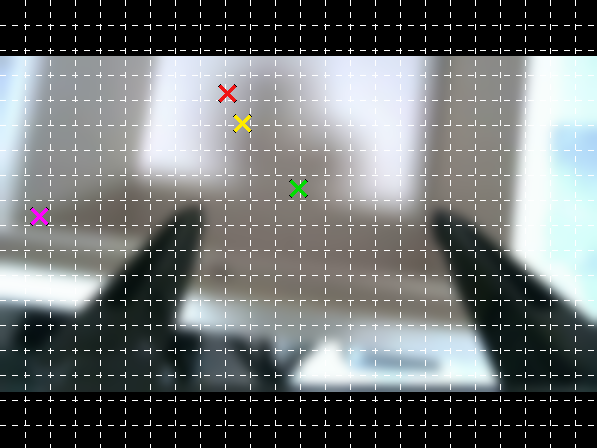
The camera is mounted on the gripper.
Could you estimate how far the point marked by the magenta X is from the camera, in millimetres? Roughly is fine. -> I'd estimate 228 mm.
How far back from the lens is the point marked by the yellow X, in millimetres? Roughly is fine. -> Maybe 346 mm.
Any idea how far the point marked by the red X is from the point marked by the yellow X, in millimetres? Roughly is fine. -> About 41 mm.
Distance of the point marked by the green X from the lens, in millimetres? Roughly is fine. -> The point marked by the green X sits about 337 mm away.
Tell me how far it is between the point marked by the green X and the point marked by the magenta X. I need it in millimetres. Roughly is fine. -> It comes to 227 mm.
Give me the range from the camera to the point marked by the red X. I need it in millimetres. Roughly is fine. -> Around 348 mm.
